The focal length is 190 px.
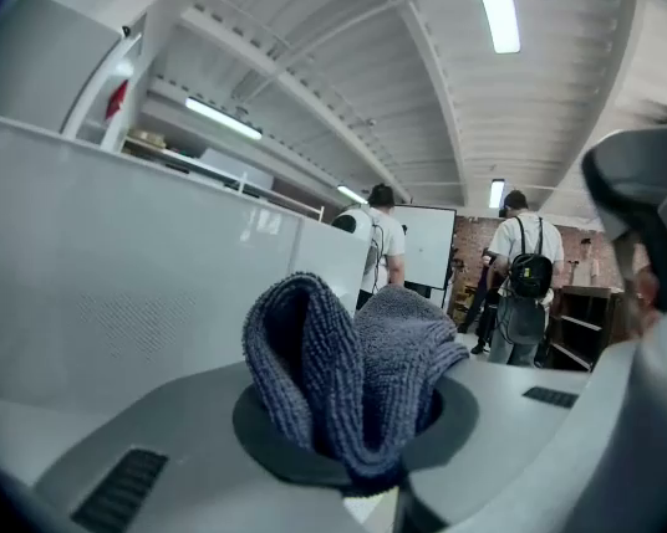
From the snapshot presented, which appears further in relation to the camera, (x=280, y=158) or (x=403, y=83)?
(x=280, y=158)

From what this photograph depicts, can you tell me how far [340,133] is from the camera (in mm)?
2361

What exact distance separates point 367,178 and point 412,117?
2.342m

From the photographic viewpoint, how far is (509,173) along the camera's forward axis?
86.20 inches

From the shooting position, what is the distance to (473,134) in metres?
1.750

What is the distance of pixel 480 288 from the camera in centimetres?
290.1

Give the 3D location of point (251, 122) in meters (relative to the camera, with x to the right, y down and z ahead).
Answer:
(-1.517, -2.505, 2.646)

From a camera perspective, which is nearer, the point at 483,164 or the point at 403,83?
the point at 403,83

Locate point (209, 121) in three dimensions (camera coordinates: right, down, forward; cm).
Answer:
(-224.9, -245.1, 240.8)

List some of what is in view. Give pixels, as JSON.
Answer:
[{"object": "grey-blue cloth", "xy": [355, 367]}]

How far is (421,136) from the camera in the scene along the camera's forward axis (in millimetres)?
2160

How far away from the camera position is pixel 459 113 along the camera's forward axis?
1506 mm

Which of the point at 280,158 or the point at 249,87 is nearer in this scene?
the point at 249,87

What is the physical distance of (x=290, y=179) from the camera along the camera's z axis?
4.031m

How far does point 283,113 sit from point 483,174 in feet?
12.006

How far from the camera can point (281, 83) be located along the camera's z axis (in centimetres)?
152.2

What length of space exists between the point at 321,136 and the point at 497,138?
9.117 ft

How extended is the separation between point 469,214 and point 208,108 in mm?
5262
